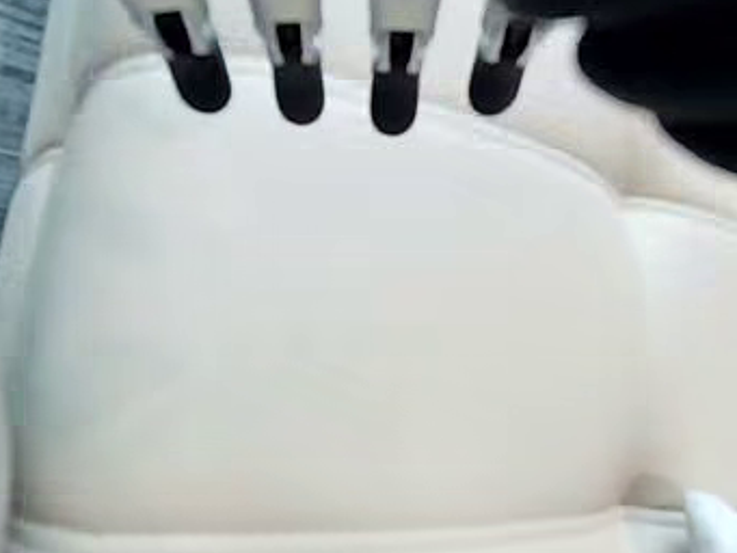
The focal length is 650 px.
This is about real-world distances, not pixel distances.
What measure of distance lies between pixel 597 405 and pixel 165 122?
272mm

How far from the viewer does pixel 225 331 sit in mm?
258

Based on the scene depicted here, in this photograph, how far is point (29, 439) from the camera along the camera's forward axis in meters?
0.264

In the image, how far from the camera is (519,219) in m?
0.343

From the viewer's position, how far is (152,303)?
257 millimetres

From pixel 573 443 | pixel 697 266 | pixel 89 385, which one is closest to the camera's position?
pixel 89 385

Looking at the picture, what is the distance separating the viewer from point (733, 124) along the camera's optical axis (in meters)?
0.078

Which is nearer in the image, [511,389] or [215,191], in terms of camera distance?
[215,191]

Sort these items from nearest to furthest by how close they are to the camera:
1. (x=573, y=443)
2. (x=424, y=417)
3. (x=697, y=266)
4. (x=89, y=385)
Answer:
(x=89, y=385) → (x=424, y=417) → (x=573, y=443) → (x=697, y=266)

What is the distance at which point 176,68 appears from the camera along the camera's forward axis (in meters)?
0.140

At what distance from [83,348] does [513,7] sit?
9.24 inches

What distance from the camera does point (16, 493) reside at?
26.1 centimetres

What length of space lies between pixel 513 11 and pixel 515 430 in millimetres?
284

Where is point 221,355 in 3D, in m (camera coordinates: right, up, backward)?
(-0.056, -0.029, -0.256)

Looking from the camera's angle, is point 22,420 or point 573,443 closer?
point 22,420

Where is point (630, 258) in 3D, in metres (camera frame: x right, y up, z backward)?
(0.162, 0.012, -0.401)

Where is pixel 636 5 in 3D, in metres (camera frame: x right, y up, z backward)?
(0.027, 0.028, -0.063)

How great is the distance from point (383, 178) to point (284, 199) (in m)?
0.049

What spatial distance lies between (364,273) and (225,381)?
7.2 centimetres

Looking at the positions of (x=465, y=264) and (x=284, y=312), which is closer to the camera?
(x=284, y=312)

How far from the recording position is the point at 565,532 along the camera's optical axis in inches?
13.74

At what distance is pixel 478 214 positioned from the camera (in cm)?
32.5

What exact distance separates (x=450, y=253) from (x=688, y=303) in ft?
0.714
